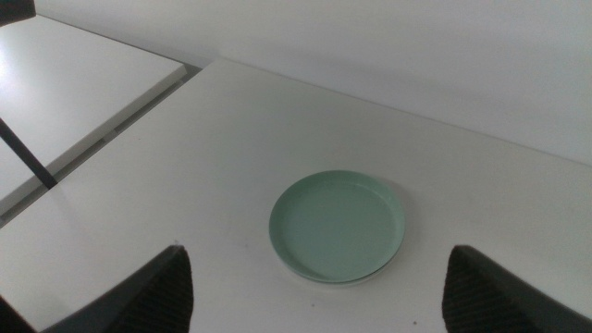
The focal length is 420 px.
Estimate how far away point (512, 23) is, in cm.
54.6
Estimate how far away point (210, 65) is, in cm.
94.1
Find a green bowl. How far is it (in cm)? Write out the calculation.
Location: (338, 216)
Edge pixels: (269, 226), (403, 226)
Apparent size = 403 - 269 = 134 px
Physical size ~ 18.3 cm
Depth = focal length * physical size / apparent size = 420 * 18.3 / 134 = 57.4 cm
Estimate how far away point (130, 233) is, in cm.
63.0
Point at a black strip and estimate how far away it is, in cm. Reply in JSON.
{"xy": [17, 144], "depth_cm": 63.2}
